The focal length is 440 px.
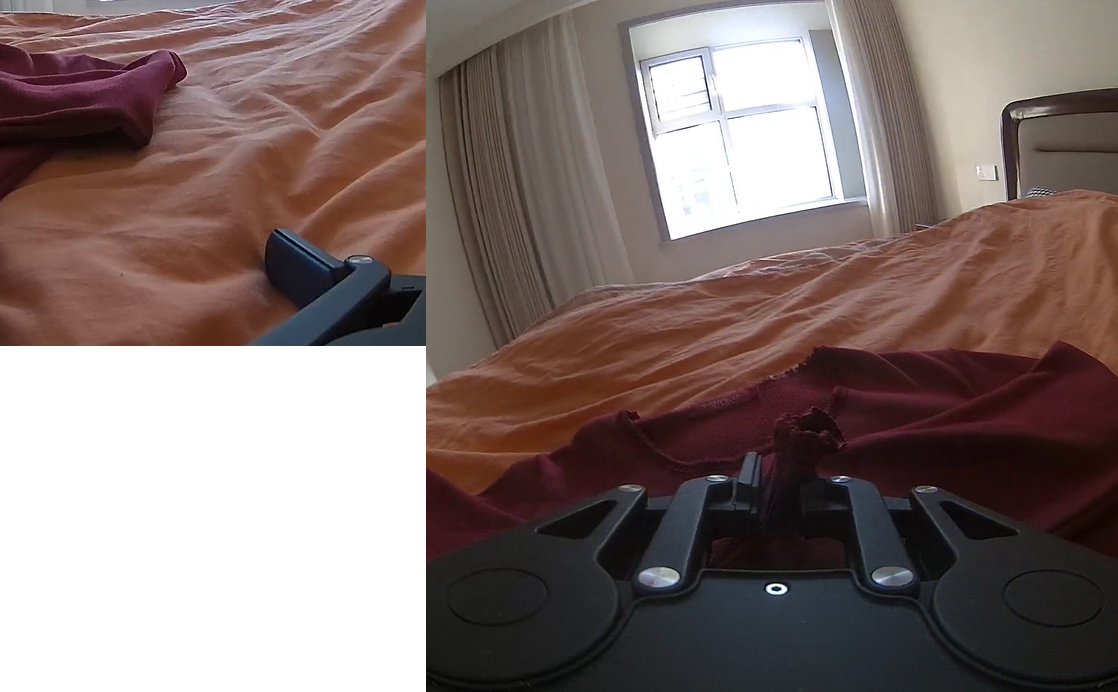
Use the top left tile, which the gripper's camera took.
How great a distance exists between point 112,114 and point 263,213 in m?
0.100

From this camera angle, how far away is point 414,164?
0.196 m

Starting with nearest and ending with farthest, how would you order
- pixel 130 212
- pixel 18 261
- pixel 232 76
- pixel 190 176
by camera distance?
pixel 18 261
pixel 130 212
pixel 190 176
pixel 232 76

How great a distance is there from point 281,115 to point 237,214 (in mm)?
113

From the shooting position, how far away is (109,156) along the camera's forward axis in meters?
0.219

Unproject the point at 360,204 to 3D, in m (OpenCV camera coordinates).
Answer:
(0.060, 0.013, 0.171)

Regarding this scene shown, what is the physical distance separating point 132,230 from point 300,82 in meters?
0.200

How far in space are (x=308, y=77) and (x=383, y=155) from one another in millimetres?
127

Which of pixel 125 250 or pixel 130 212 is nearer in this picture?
pixel 125 250

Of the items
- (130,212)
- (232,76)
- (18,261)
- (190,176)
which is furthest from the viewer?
(232,76)

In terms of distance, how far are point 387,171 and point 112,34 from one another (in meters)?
0.464

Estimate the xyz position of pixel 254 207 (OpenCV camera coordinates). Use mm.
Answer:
(16, 13, 169)

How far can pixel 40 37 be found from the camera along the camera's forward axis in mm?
565

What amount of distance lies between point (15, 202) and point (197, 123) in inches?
4.57

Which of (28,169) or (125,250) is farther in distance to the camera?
(28,169)

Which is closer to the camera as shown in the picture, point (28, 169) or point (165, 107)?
point (28, 169)

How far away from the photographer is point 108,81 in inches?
10.36

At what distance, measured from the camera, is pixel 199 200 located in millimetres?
173

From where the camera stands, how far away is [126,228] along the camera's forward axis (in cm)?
16.2

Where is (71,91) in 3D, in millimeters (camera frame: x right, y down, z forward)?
(-83, -48, 245)

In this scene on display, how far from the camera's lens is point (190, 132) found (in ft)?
0.795

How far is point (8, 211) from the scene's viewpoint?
174 mm

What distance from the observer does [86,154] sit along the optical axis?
22.1 cm
